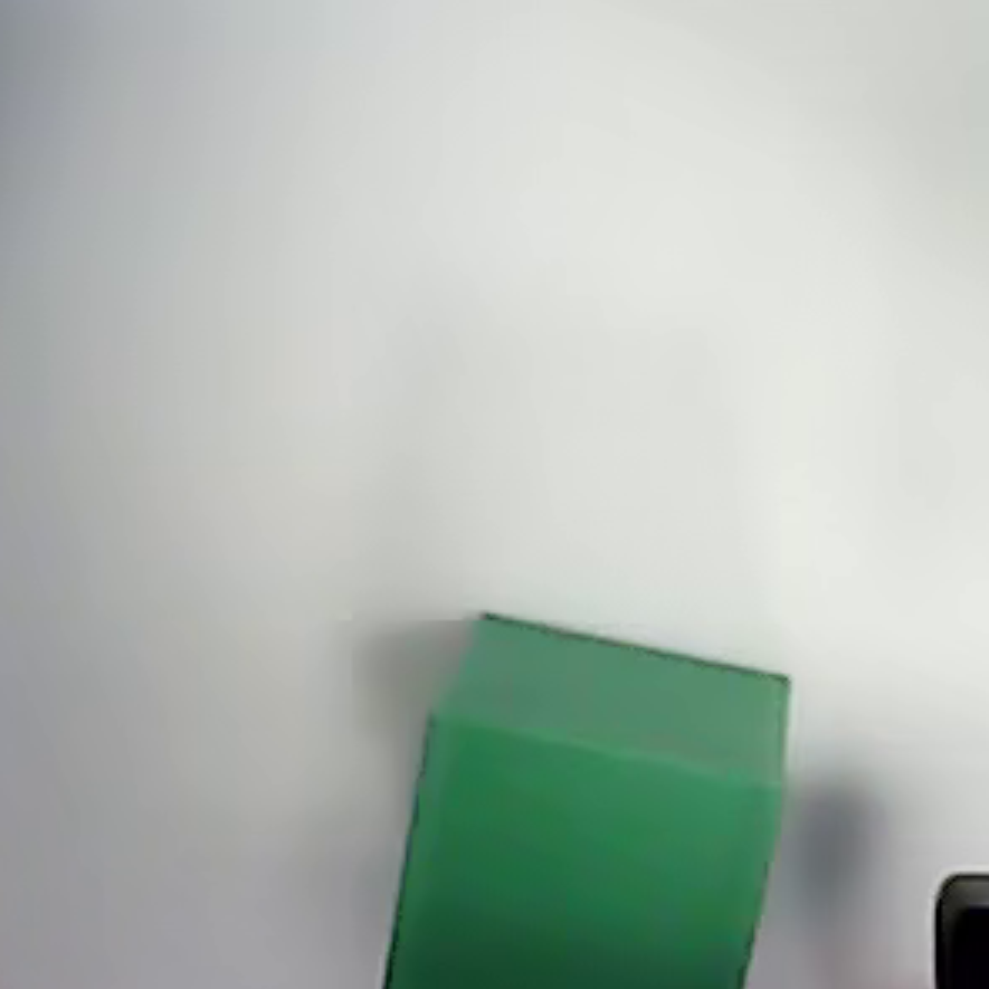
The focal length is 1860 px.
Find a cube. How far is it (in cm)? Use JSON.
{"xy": [601, 782], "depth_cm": 10.1}
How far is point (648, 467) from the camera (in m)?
0.11
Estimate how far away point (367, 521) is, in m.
0.11
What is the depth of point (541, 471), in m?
0.11
